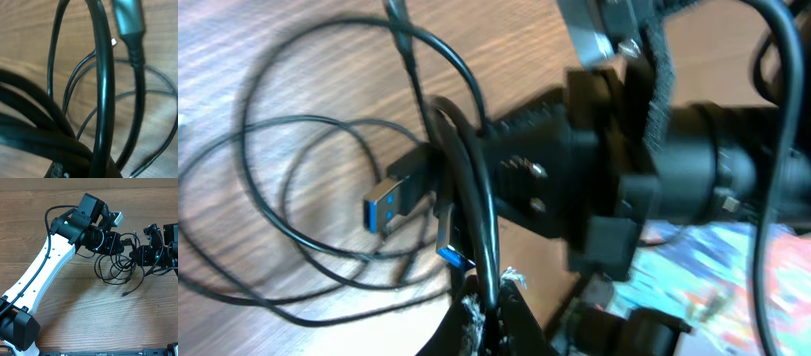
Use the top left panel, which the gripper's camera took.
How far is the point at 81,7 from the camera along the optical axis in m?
0.290

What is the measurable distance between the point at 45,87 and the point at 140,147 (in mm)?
176

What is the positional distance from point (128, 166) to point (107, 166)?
184 mm

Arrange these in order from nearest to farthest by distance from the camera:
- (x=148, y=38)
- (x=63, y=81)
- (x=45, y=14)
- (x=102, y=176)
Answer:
(x=102, y=176) → (x=148, y=38) → (x=63, y=81) → (x=45, y=14)

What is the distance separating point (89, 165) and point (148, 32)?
8.02 inches

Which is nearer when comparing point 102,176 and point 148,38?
point 102,176

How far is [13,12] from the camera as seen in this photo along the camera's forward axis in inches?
14.74

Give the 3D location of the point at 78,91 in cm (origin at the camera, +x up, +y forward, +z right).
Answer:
(-0.4, 28.0, -1.5)

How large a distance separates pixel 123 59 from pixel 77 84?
0.253 ft

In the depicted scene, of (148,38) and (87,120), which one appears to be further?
(87,120)

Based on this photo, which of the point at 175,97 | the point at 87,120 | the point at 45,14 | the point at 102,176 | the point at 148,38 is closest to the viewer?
the point at 102,176

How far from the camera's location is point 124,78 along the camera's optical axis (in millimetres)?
246

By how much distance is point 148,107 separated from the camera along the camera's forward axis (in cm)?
22.7

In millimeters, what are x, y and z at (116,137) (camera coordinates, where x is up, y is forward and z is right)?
(-63, 245, 36)

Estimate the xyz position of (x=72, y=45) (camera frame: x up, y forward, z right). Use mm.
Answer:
(68, 293, -26)

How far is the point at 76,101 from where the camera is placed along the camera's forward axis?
281mm

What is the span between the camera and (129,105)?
239 mm

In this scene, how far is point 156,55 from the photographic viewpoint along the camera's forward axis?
0.227m

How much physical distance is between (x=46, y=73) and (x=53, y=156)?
25.6 cm

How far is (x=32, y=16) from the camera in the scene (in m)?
0.345

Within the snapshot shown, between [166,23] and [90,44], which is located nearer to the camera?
[166,23]

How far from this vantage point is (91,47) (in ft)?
0.902
